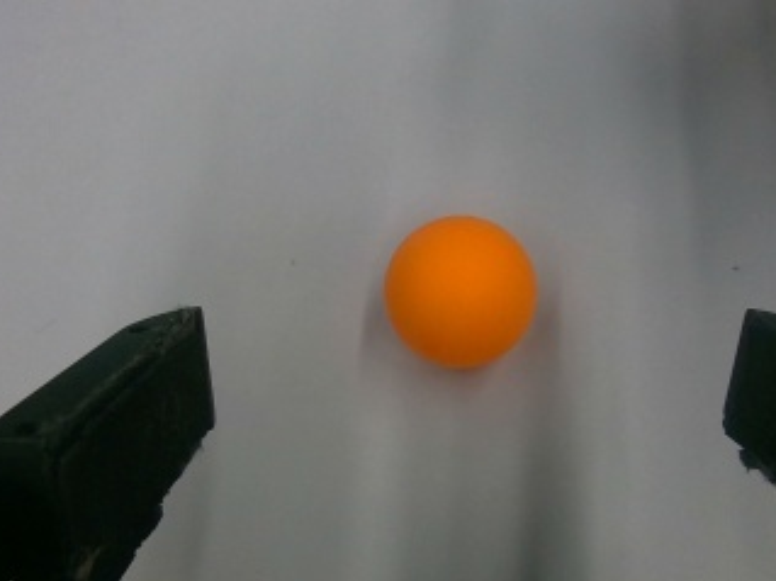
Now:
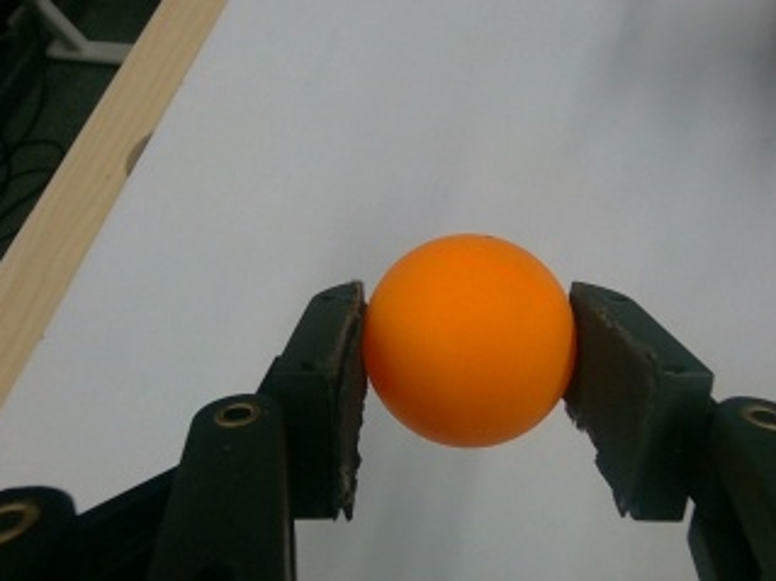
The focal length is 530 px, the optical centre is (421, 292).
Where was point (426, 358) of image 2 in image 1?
moved
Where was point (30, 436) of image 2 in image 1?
out of view
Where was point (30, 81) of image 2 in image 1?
out of view
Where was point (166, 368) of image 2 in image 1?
out of view
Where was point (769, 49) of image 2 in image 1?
[709, 95]
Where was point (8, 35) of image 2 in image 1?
out of view
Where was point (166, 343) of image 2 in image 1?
out of view
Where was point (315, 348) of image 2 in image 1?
on the gripper
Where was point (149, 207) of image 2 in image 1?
out of view
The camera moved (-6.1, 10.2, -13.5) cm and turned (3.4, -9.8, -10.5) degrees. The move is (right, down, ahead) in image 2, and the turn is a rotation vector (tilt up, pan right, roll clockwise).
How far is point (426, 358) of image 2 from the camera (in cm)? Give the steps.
Same point in image 1: it moved, so can't triangulate
Estimated depth ≈ 7.8 cm
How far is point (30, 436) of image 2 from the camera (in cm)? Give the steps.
Same point in image 1: out of view, so can't triangulate
Estimated depth ≈ 29.9 cm
